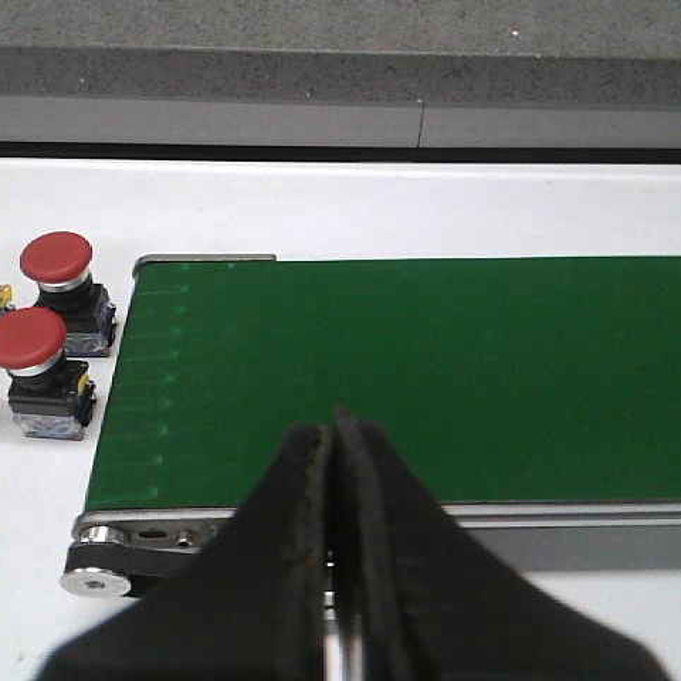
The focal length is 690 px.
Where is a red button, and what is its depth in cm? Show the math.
Position in the image: (58, 256)
Edges: (20, 257), (91, 257)
Size in pixels = 91 - 20 = 71 px
Physical size ~ 3.7 cm
Depth = focal length * physical size / size in pixels = 690 * 3.7 / 71 = 36.0 cm
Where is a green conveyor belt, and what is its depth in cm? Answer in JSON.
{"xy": [541, 379], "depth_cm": 33.8}
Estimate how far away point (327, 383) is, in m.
0.336
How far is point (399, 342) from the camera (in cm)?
35.4
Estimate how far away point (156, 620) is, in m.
0.060
